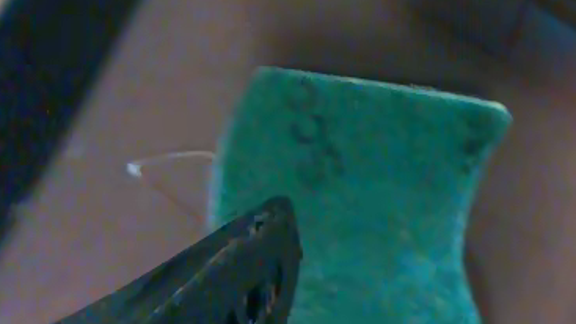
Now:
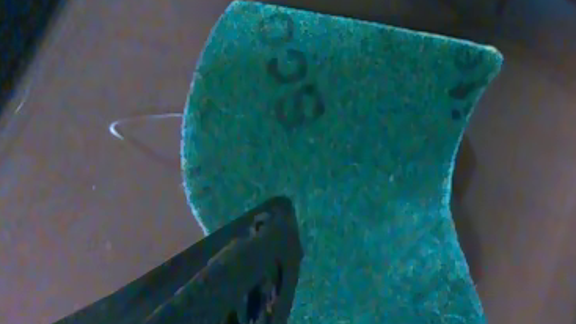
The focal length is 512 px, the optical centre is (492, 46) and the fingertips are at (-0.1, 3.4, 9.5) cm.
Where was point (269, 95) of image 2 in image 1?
[292, 156]
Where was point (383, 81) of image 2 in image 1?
[398, 140]
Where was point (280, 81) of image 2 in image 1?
[302, 142]
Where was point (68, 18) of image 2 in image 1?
[107, 77]
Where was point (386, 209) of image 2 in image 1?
[401, 263]
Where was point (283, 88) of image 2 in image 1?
[305, 150]
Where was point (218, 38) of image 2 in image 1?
[246, 103]
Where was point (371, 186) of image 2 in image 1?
[386, 241]
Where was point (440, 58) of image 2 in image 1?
[451, 118]
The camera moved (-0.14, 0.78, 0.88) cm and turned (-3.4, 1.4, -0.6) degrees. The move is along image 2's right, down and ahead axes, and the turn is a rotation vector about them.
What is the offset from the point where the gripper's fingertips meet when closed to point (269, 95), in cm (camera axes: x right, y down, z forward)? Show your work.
Match in image 1: (292, 156)
Lens distortion: small
With the camera's turn undone = (292, 156) rotated by (3.4, -1.4, 0.6) degrees = (279, 123)
Disparity in y = 123 - 95 = 28 px
Pixels from centre = 123 - 46 = 77 px
Depth = (focal length * move down - pixels from centre * move ahead) / disparity = (512 * 0.78 - 77 * 0.88) / 28 = (399.36 - 67.76) / 28 = 331.6 / 28 = 11.8 cm
Right of the camera = (x - centre x) * depth / focal length = (269 - 492) * 11.8 / 512 = -5.1 cm
Down from the camera = (y - centre y) * depth / focal length = (95 - 46) * 11.8 / 512 = 1.1 cm
From the fingertips = (right, down, depth) - fingertips = (-5.1, 1.1, 11.8) - (-0.1, 3.4, 9.5) = (-5.0, -2.3, 2.3) cm
Would the fingertips close on that exact spot? no
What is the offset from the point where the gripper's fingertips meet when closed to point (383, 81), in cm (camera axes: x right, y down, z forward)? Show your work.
Match in image 1: (398, 140)
Lens distortion: small
With the camera's turn undone = (398, 140) rotated by (3.4, -1.4, 0.6) degrees = (385, 108)
Disparity in y = 108 - 81 = 27 px
Pixels from centre = 108 - 46 = 62 px
Depth = (focal length * move down - pixels from centre * move ahead) / disparity = (512 * 0.78 - 62 * 0.88) / 27 = (399.36 - 54.56) / 27 = 344.8 / 27 = 12.8 cm
Right of the camera = (x - centre x) * depth / focal length = (383 - 492) * 12.8 / 512 = -2.7 cm
Down from the camera = (y - centre y) * depth / focal length = (81 - 46) * 12.8 / 512 = 0.9 cm
From the fingertips = (right, down, depth) - fingertips = (-2.7, 0.9, 12.8) - (-0.1, 3.4, 9.5) = (-2.6, -2.5, 3.3) cm
Would the fingertips close on that exact spot? no
